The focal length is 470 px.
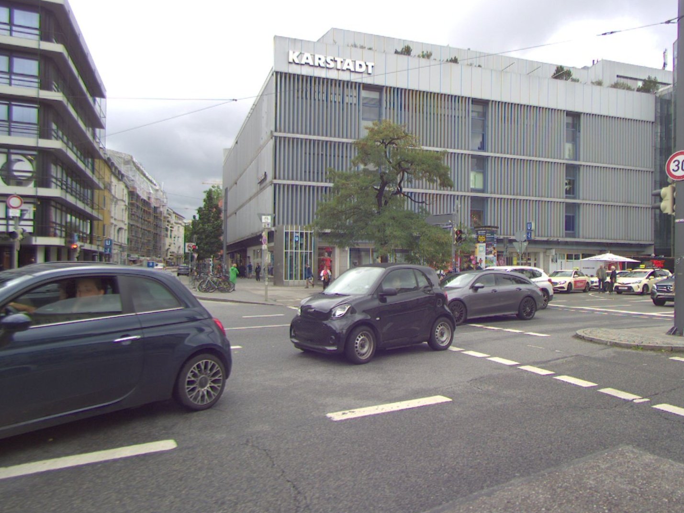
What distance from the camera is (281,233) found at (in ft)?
120

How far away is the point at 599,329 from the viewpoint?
9.77 metres

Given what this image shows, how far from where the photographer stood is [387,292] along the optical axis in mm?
7576

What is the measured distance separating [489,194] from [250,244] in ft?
90.5

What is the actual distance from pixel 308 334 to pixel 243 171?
1997 inches

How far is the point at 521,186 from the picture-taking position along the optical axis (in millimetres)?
47711

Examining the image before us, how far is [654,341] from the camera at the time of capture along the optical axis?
812 centimetres

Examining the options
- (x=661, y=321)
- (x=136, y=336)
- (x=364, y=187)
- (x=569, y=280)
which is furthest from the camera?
(x=569, y=280)

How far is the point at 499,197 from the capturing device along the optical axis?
154 feet

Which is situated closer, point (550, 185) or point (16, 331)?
point (16, 331)

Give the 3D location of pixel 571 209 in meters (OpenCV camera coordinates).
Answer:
(24.92, -4.87, 50.05)

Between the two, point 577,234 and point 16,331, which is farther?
point 577,234

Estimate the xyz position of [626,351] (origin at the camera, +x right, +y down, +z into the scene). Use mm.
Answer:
(4781, 1538, 7692)

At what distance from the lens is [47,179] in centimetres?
3805

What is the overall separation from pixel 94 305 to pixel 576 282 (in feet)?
101

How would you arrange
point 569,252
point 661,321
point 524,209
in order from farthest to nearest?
1. point 569,252
2. point 524,209
3. point 661,321

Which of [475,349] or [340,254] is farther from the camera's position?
[340,254]

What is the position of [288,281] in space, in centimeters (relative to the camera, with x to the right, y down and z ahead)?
(-406, 182, 3650)

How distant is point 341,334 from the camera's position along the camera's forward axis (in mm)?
7164

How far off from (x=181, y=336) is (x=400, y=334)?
4119mm

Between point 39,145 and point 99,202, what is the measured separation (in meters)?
28.8

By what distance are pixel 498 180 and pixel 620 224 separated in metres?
15.9

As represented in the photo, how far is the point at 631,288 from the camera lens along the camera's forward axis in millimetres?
28022
